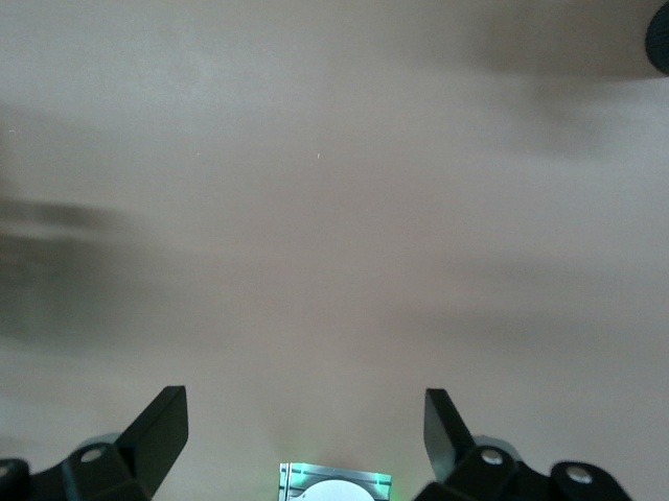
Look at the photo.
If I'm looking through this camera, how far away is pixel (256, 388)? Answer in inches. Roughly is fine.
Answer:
26
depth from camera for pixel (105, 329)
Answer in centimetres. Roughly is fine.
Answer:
66
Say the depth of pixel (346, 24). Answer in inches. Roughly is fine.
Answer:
20
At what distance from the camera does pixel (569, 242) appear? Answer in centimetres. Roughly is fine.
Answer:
57
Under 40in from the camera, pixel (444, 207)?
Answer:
Yep.
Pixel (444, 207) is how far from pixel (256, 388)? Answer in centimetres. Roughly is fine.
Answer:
42
